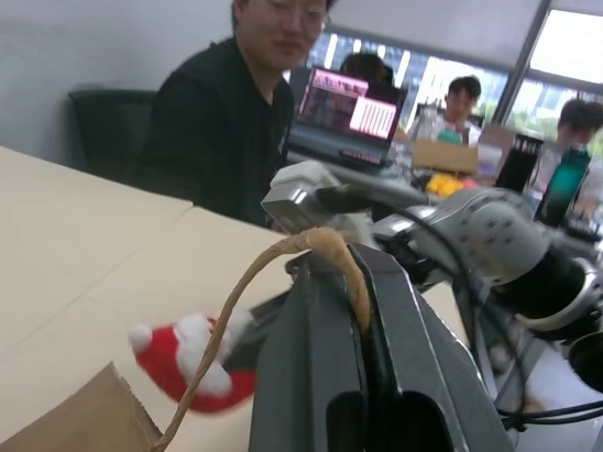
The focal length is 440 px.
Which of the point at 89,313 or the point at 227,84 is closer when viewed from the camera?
the point at 89,313

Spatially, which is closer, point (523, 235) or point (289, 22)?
point (523, 235)

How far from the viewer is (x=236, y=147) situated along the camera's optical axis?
2.855 ft

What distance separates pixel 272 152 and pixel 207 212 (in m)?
0.223

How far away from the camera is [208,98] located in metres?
0.827

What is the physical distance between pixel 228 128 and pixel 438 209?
0.602 metres

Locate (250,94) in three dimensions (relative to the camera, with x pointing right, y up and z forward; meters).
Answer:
(-0.103, 0.265, 0.868)

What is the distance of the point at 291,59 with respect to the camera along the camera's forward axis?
853mm

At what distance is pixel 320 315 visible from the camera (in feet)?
0.218

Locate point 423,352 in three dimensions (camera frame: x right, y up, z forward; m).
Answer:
(0.017, -0.018, 0.063)

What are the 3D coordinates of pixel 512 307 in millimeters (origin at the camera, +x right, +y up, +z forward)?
(163, -63, 337)

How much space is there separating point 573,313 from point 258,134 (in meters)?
0.696

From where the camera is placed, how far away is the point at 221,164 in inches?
34.14

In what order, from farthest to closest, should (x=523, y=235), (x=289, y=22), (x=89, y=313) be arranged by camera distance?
(x=289, y=22), (x=89, y=313), (x=523, y=235)

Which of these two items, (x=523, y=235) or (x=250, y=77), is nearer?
(x=523, y=235)

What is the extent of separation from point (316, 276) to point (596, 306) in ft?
1.104

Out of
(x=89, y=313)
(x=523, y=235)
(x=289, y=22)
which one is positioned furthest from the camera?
(x=289, y=22)

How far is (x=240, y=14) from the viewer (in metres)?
0.831

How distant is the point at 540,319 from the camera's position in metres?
0.333

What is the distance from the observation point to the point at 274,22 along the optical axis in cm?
80.2

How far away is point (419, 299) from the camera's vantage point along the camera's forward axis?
73mm

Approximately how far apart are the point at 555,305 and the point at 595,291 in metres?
0.033

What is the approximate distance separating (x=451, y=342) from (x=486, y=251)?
27.3 cm
